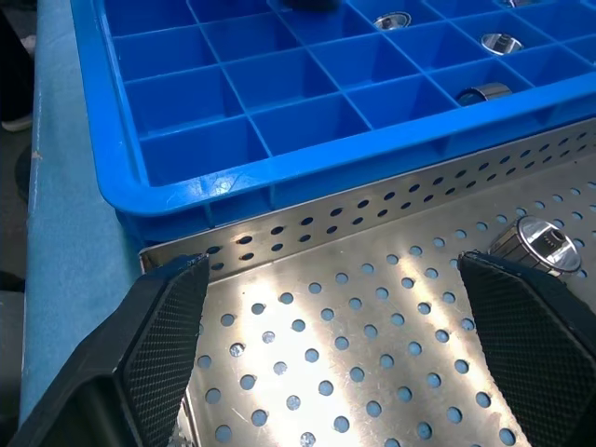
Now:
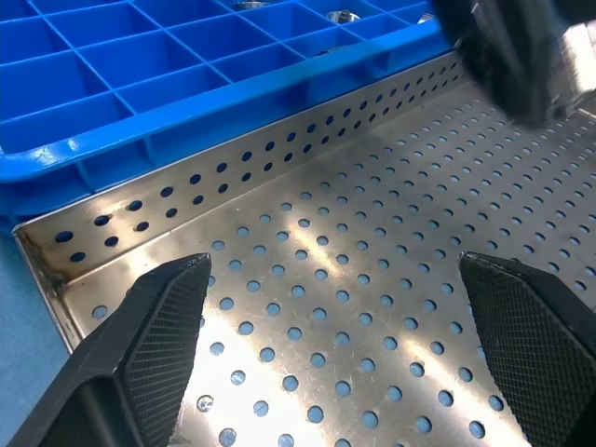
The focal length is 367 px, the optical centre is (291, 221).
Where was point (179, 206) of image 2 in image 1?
[285, 242]
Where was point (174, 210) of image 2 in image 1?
[280, 245]
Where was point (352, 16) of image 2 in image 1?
[513, 41]
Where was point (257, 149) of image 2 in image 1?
[376, 198]
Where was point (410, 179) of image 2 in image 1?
hidden
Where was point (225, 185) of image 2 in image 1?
[335, 227]
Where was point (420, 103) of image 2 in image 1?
[574, 158]
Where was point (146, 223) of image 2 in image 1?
[252, 254]
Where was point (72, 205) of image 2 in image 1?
[192, 236]
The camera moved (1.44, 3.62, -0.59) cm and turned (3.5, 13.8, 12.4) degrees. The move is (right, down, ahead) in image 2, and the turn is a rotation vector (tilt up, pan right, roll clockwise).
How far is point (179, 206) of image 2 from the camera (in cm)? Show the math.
Match in image 1: (285, 242)
Lens distortion: small
With the camera's turn undone = (285, 242) rotated by (-3.5, -13.8, -12.4) degrees = (202, 276)
Disparity in y = 276 - 206 = 70 px
Pixels from centre = 276 - 221 = 55 px
Depth = (focal length * move down - pixels from centre * move ahead) / disparity = (367 * 3.62 - 55 * (-0.59)) / 70 = (1328.54 - (-32.45)) / 70 = 1360.99 / 70 = 19.4 cm
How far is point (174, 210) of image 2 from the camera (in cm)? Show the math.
Match in image 1: (280, 245)
Lens distortion: small
With the camera's turn undone = (280, 245) rotated by (-3.5, -13.8, -12.4) degrees = (198, 281)
Disparity in y = 281 - 210 = 71 px
Pixels from centre = 281 - 221 = 60 px
Depth = (focal length * move down - pixels from centre * move ahead) / disparity = (367 * 3.62 - 60 * (-0.59)) / 71 = (1328.54 - (-35.4)) / 71 = 1363.94 / 71 = 19.2 cm
